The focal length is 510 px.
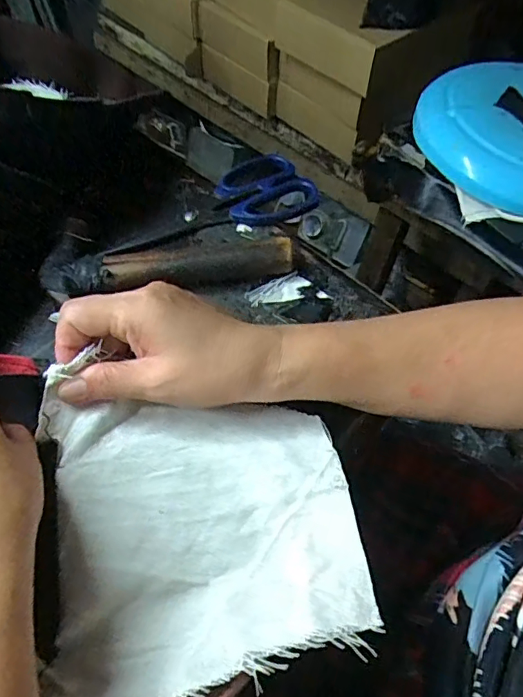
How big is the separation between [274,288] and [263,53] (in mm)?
737

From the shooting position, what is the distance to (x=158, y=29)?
1181mm

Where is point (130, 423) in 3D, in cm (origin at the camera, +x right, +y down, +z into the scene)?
(-7.5, 4.3, 29.1)

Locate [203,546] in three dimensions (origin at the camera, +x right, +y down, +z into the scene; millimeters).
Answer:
(-30, 102, 261)

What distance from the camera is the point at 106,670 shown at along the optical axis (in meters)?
0.22

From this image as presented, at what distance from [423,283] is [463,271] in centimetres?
19.3

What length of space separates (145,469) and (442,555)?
0.30m

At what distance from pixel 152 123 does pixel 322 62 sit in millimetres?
663

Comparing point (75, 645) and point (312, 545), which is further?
point (312, 545)

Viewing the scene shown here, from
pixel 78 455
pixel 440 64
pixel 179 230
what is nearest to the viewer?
pixel 78 455

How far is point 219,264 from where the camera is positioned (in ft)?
1.22

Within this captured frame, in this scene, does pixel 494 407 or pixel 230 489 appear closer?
pixel 230 489

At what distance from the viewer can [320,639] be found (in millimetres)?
223

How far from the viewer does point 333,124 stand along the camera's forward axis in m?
0.90

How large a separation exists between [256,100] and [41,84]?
670 millimetres

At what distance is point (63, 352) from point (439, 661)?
0.924 ft

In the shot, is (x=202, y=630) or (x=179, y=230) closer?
(x=202, y=630)

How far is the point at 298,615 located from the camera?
231 millimetres

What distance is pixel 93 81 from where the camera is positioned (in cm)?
52.1

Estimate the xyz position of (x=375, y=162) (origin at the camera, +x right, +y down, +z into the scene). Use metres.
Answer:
(0.155, -0.255, 0.694)

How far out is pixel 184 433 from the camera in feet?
0.95

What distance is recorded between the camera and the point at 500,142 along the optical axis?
593mm

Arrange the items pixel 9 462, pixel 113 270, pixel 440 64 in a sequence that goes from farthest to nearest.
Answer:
1. pixel 440 64
2. pixel 113 270
3. pixel 9 462
